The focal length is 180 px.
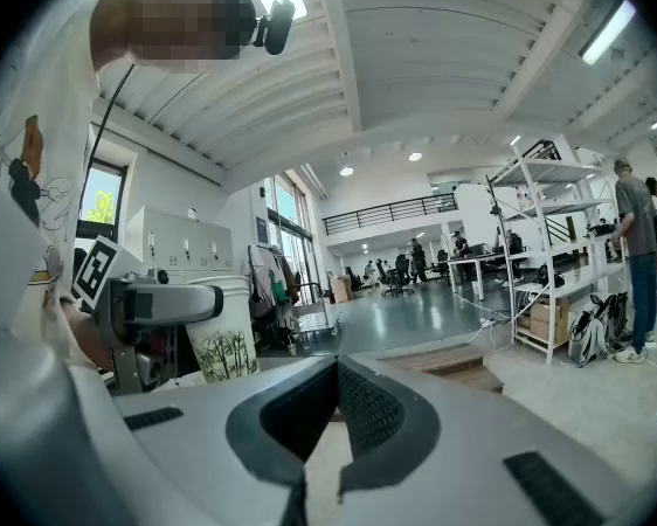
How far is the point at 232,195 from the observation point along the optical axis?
242.7cm

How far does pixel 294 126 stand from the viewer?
1.73 metres

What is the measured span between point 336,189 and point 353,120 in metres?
4.44

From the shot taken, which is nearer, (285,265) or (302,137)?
(302,137)

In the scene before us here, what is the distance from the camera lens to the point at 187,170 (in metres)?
1.65

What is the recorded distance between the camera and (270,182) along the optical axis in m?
4.33

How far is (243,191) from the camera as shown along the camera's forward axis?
272.6 cm

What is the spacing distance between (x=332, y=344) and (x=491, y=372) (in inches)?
70.17

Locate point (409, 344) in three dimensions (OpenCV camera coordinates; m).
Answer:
(0.871, 0.874, 1.678)

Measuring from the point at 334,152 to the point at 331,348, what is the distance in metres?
2.41

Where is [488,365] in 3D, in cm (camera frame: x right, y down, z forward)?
(145.3, 92.7, 110.8)

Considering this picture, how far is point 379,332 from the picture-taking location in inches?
88.14

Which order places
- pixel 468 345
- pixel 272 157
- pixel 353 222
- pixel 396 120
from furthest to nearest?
1. pixel 353 222
2. pixel 272 157
3. pixel 396 120
4. pixel 468 345

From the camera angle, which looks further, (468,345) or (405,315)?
(405,315)

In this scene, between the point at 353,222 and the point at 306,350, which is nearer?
the point at 306,350

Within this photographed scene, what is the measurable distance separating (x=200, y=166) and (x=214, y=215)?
637 millimetres

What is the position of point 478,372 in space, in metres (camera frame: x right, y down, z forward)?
(1.287, 0.934, 1.062)

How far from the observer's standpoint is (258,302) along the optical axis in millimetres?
2153

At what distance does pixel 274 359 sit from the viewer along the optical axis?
2.02 metres

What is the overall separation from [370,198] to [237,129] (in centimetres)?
492.4

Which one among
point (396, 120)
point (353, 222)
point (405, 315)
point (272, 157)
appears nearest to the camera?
point (396, 120)

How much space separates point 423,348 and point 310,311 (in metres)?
1.55

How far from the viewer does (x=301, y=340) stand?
2429 millimetres
